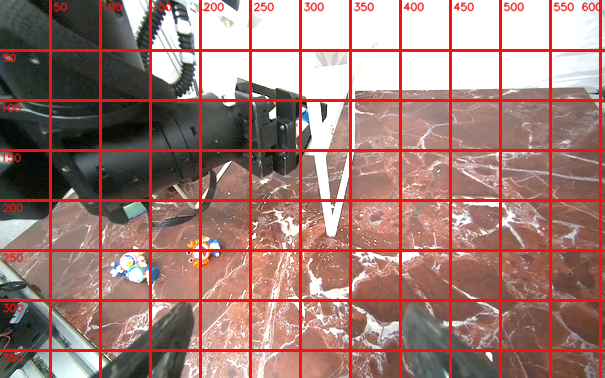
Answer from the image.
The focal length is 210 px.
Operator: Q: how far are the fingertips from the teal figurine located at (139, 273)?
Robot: About 35.9cm.
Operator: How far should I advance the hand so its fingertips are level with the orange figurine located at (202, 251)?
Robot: About 20.6cm.
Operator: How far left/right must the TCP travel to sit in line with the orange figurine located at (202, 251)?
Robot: Roughly 14.5cm left.
